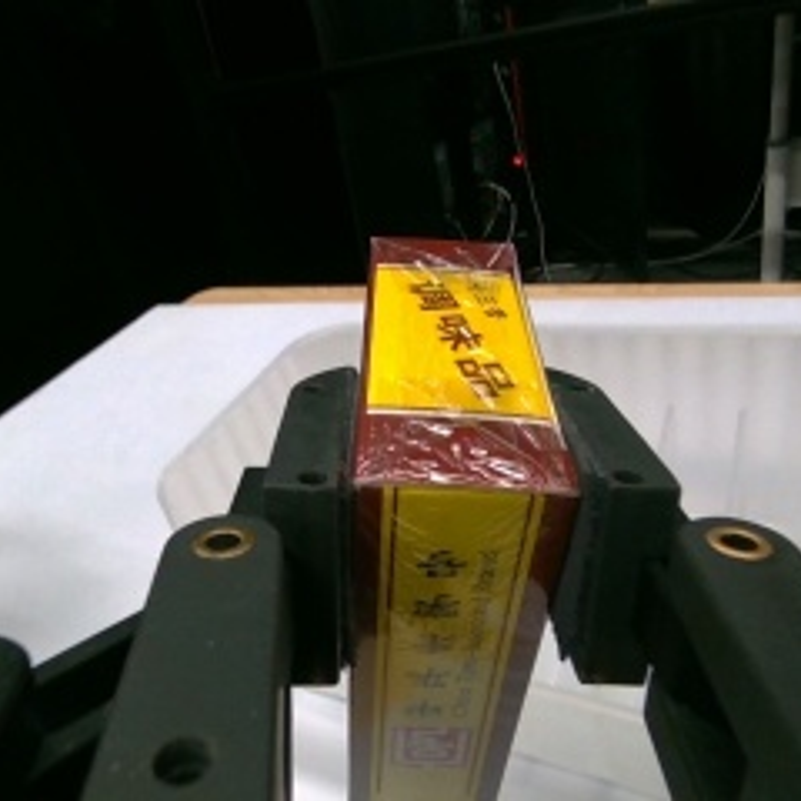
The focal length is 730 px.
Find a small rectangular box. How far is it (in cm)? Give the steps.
Position in the image: (462, 462)
Edges: (357, 518), (567, 521)
Span in the image = √((567 - 357)² + (521 - 518)²) = 210 px
Actual span ≈ 2.3 cm
Distance from the camera = focal length · actual span / span in the image = 730 · 2.3 / 210 = 8.0 cm
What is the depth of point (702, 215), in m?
1.91
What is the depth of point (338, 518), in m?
0.08
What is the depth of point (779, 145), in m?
1.48
